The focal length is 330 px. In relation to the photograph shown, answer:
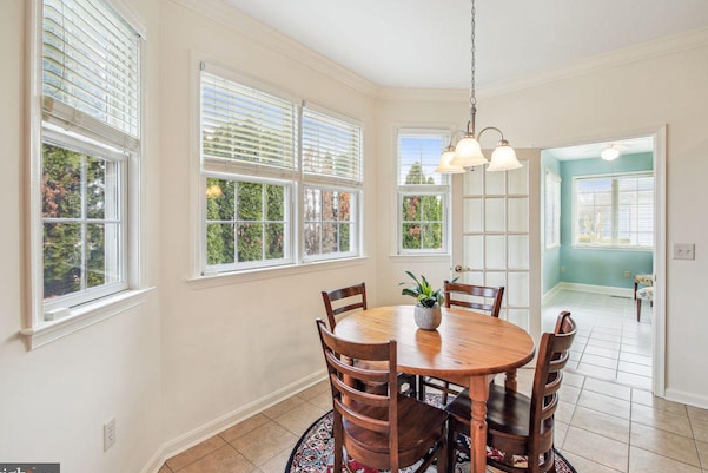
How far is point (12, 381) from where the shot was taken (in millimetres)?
1010

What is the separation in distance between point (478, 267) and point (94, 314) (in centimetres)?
301

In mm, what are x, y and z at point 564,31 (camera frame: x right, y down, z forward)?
(1593, -1549, 2467)

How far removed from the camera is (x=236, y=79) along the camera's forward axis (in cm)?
229

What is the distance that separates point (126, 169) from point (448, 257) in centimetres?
295

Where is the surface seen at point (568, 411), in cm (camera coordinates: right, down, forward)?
(159, 129, 241)

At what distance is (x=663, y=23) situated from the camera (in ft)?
7.73

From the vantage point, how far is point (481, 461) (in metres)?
1.39

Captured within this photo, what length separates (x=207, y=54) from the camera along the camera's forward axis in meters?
2.13

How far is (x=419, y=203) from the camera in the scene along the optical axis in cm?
364

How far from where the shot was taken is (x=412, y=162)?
362 centimetres

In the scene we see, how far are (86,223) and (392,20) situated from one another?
7.45 feet

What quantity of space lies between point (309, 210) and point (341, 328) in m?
1.30

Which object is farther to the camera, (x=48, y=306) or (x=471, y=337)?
(x=471, y=337)

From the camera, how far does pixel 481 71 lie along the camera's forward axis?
123 inches

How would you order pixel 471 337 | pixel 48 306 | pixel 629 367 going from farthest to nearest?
pixel 629 367 > pixel 471 337 > pixel 48 306

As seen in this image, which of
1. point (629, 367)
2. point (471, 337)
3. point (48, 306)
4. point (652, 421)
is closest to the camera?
point (48, 306)

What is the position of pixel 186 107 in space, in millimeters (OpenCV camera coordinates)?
(-1041, -799, 2044)

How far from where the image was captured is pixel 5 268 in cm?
100

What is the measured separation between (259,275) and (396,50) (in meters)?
2.16

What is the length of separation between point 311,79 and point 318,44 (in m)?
0.28

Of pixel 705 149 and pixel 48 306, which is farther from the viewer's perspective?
pixel 705 149

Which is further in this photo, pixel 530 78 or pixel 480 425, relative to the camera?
pixel 530 78
